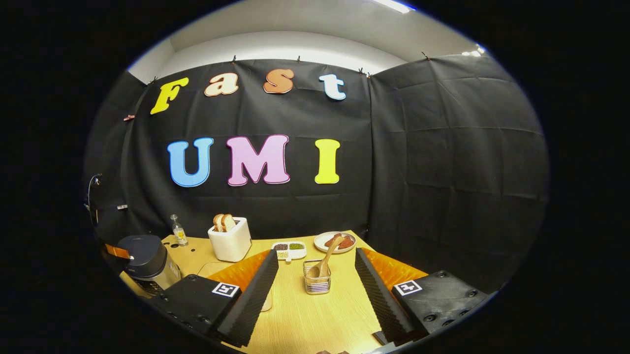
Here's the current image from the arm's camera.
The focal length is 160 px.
the chopstick holder at (316, 281) depth ... 363 millimeters
depth to the surface at (436, 227) ... 729 millimeters
depth to the surface at (349, 124) ... 1058 millimeters
farthest of the surface at (295, 265) and the surface at (327, 274) ... the surface at (295, 265)
